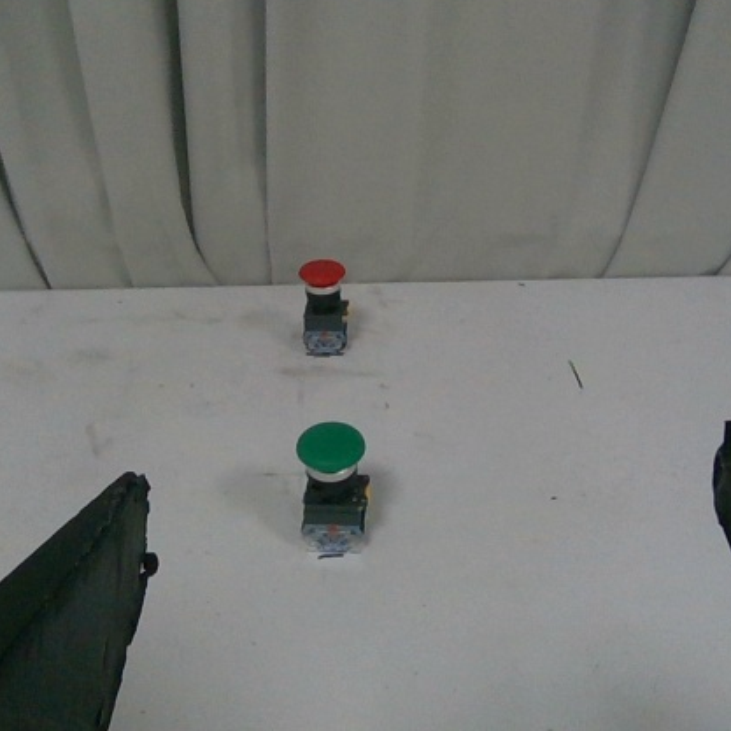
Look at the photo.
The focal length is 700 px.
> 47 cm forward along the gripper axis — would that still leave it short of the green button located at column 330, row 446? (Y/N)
N.
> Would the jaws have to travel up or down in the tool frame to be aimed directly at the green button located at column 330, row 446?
Down.
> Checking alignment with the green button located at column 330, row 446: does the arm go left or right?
Left.
